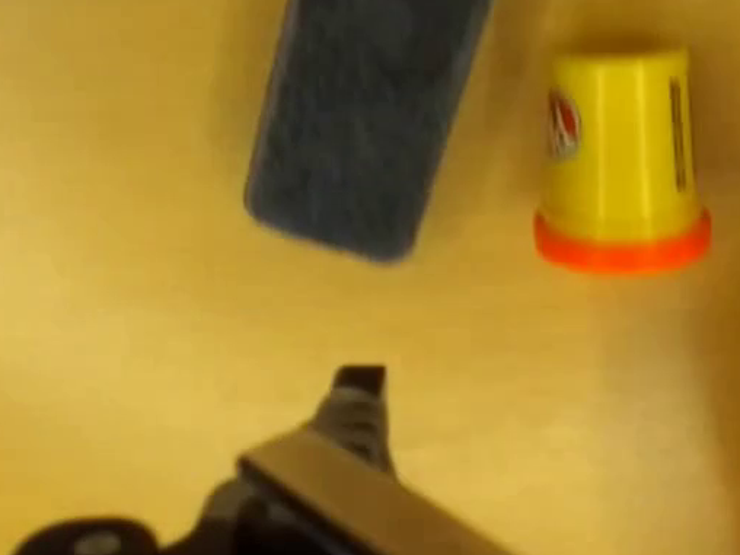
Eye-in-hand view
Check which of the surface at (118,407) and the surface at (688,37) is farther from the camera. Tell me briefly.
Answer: The surface at (118,407) is the farther one.
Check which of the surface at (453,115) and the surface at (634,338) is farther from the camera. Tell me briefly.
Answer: The surface at (634,338) is the farther one.
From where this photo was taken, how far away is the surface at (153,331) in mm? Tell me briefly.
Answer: It's roughly 375 millimetres from the lens.
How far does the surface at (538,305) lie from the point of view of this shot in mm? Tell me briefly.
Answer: 352 millimetres.
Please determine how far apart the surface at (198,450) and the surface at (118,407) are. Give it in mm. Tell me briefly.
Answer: It's about 33 millimetres.
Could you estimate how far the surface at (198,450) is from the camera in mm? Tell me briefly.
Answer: Depth: 399 millimetres.
